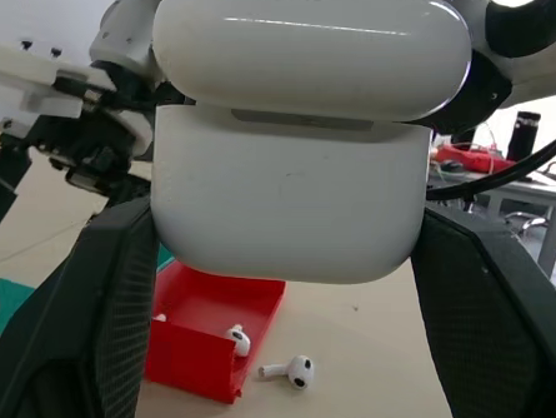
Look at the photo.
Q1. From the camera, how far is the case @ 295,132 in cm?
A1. ~8.7 centimetres.

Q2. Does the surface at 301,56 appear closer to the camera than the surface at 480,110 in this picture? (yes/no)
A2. Yes.

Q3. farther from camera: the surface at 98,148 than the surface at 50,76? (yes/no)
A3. Yes.

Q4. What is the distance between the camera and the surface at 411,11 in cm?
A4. ~7.5 centimetres.

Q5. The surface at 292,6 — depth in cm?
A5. ~7.4 centimetres.

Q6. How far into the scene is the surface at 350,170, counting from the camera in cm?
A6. ~8.8 centimetres.

